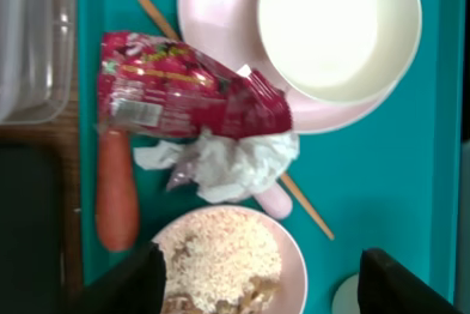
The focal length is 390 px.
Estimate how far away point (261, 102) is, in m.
0.239
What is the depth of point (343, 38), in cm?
30.9
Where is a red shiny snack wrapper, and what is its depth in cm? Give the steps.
Position in the image: (170, 94)
Opposite edges: (99, 76), (290, 111)
Size in the image = √((290 - 99)² + (111 - 76)²) = 194 px
Actual size ≈ 13.0 cm
Depth = focal length · actual size / size in the image = 390 · 13.0 / 194 = 26.1 cm
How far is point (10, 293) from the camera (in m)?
0.278
